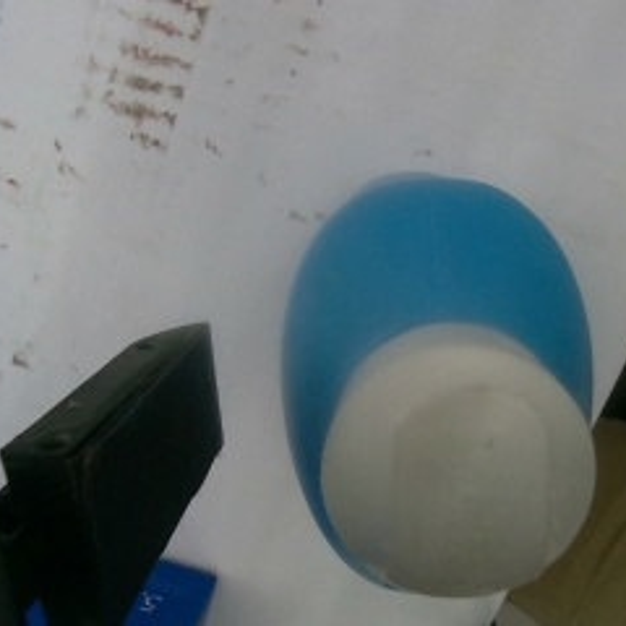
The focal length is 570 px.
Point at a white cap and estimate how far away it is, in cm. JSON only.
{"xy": [457, 457], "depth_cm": 5.9}
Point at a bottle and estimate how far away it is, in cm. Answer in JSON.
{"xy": [439, 340], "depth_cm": 6.8}
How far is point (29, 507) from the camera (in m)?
0.061
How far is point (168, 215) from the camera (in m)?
0.242
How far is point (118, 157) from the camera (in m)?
0.236
